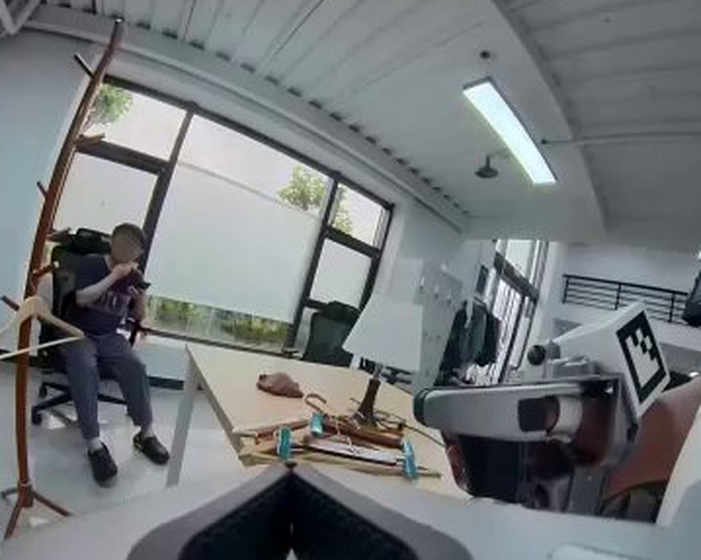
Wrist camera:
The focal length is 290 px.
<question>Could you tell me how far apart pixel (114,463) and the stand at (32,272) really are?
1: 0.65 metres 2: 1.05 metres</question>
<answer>2</answer>
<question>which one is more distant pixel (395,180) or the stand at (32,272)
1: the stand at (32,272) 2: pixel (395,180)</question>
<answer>2</answer>
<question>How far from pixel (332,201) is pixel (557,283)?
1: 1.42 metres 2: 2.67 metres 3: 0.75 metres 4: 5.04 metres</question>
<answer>4</answer>
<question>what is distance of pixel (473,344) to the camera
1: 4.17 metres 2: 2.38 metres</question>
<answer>1</answer>
